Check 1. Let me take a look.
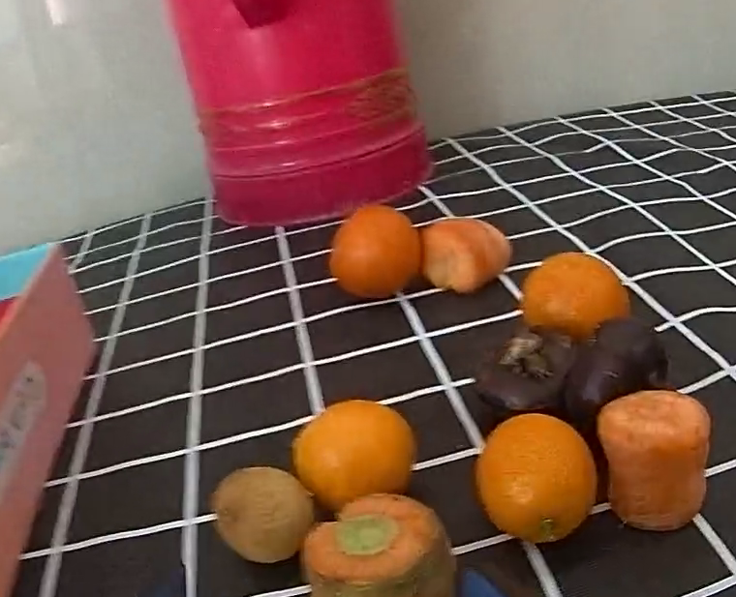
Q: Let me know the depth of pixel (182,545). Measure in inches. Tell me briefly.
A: I'd estimate 7.7 inches.
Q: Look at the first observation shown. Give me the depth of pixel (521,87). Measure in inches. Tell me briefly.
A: Somewhere near 22.4 inches.
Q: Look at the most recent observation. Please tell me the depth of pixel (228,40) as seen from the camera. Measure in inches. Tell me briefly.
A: Around 15.4 inches.
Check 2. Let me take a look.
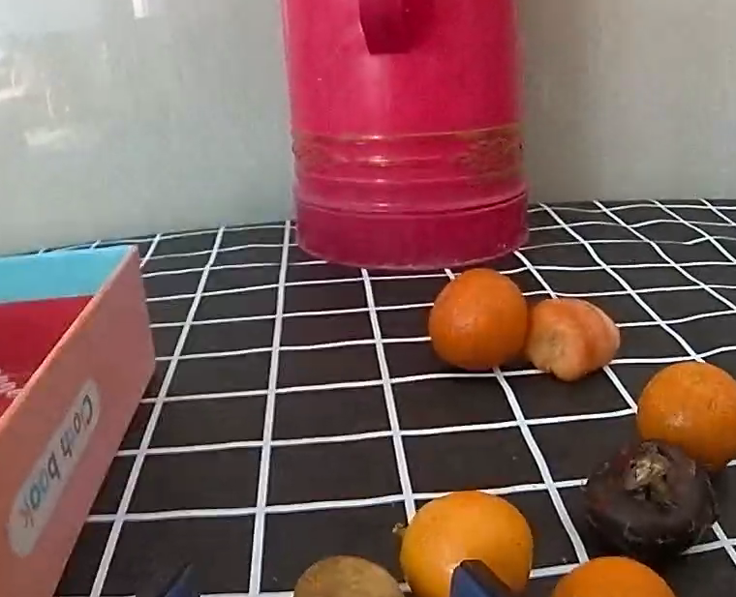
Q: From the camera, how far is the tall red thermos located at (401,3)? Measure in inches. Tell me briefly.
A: Roughly 13.2 inches from the viewpoint.
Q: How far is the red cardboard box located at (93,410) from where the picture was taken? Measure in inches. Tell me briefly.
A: I'd estimate 8.7 inches.
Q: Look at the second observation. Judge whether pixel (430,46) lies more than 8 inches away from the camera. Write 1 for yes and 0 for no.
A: 1
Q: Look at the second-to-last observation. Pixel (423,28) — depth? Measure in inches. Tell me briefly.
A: Estimated at 21.2 inches.
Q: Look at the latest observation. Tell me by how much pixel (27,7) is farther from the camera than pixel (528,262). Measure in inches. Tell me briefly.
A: Roughly 2.4 inches farther from the camera.
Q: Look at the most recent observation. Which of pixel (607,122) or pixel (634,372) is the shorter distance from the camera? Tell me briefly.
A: Pixel (634,372) is closer.
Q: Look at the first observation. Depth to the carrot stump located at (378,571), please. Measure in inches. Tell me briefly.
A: I'd say 5.8 inches.
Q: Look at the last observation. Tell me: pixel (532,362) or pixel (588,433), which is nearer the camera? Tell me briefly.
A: Pixel (588,433) is closer.
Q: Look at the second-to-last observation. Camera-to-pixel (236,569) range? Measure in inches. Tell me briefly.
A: 7.3 inches or so.
